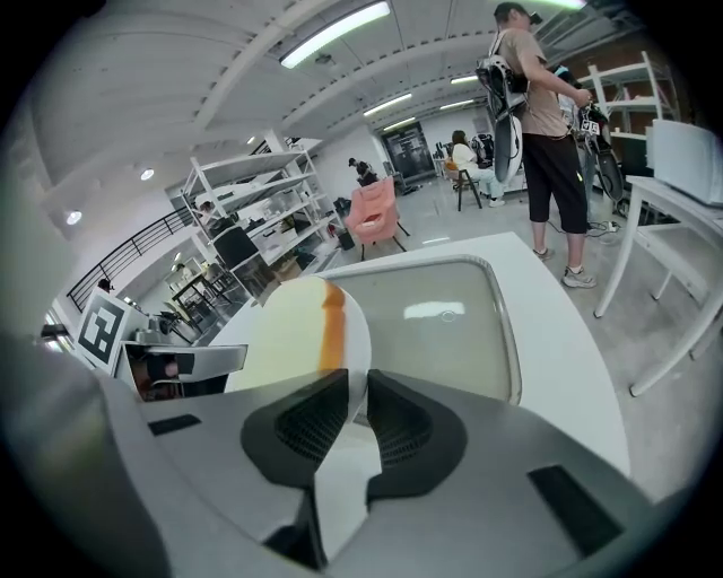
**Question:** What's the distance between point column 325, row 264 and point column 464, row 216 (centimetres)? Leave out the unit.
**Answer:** 214.7

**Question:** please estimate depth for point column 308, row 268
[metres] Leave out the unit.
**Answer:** 2.359

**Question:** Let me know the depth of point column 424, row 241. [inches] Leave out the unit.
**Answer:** 81.7

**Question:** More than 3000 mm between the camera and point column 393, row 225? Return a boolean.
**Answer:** False

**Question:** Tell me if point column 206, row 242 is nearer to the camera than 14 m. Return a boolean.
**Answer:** True

